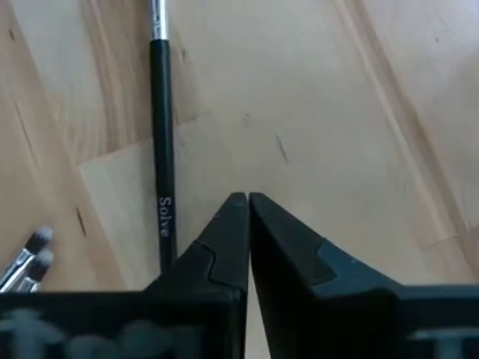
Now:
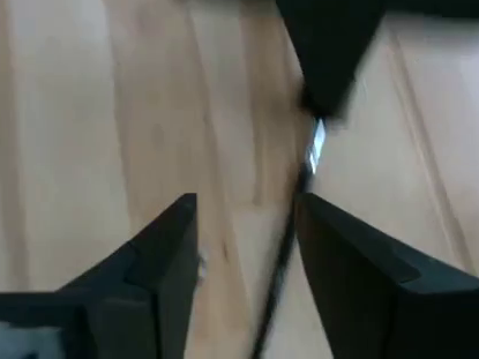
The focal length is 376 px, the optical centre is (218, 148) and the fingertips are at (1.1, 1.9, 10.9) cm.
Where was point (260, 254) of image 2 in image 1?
[134, 215]
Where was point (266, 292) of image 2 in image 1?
[159, 267]
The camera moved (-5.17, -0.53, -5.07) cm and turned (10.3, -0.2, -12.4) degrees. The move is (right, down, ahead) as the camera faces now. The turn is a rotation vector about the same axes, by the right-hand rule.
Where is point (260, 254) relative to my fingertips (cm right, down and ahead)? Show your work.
In image 1: (134, 215)
Lens distortion: small
Corrected for the turn = (134, 215) rotated by (-10.3, 0.2, 12.4) degrees = (111, 266)
Parallax in x = 111 - 260 = -149 px
Pixels from centre = 111 - 218 = -107 px
Depth = (focal length * move right - pixels from centre * move ahead) / parallax = (376 * (-5.17) - (-107) * (-5.07)) / (-149) = (-1943.92 - 542.49) / (-149) = -2486.41 / (-149) = 16.7 cm
Right of the camera = (x - centre x) * depth / focal length = (260 - 218) * 16.7 / 376 = 1.9 cm
Down from the camera = (y - centre y) * depth / focal length = (254 - 148) * 16.7 / 376 = 4.7 cm
From the fingertips = (right, down, depth) - fingertips = (1.9, 4.7, 16.7) - (1.1, 1.9, 10.9) = (0.8, 2.8, 5.8) cm
If I closed now, would that point be between the fingertips? no
